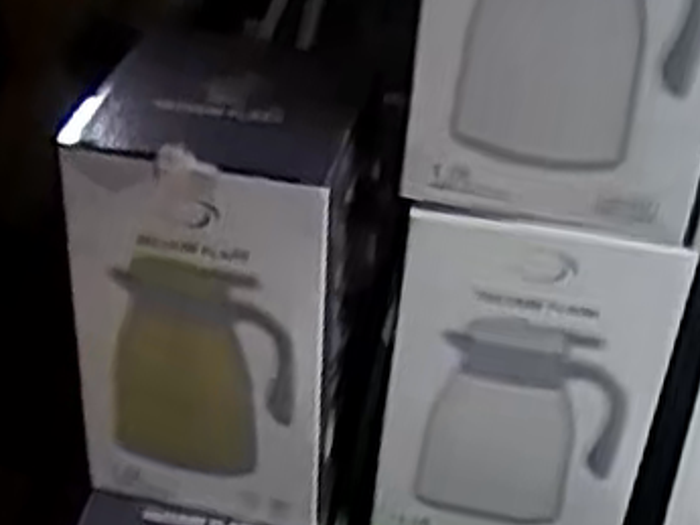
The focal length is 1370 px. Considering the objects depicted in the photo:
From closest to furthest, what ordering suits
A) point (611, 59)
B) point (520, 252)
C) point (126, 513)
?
point (611, 59), point (520, 252), point (126, 513)

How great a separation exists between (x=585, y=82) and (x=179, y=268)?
0.25 m

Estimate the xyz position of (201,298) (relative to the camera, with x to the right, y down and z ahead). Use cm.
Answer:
(-8.5, 2.1, 78.3)

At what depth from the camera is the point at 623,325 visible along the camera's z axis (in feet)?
2.51

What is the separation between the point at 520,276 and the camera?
2.496ft

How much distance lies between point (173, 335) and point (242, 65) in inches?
7.29

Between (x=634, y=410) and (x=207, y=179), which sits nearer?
(x=207, y=179)

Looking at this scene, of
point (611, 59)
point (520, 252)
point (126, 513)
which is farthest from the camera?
point (126, 513)

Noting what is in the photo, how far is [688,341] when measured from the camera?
770 mm

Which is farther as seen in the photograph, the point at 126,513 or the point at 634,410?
the point at 126,513

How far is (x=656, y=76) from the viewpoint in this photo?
675mm

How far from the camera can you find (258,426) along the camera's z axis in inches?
32.59

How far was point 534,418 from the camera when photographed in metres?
0.82

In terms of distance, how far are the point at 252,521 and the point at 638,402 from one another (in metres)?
0.25

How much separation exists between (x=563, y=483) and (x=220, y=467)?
0.21 metres

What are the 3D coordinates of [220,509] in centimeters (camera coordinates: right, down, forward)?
(-8.3, 15.9, 87.4)

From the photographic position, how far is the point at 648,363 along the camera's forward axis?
0.78 metres

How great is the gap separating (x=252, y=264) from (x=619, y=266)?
19.9 centimetres

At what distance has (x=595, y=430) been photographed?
815 mm

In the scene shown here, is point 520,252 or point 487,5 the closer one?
point 487,5

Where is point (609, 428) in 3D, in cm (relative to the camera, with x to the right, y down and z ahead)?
(15.0, 9.7, 80.7)

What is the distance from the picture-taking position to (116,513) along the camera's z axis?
0.90 meters

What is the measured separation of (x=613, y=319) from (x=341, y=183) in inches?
6.57
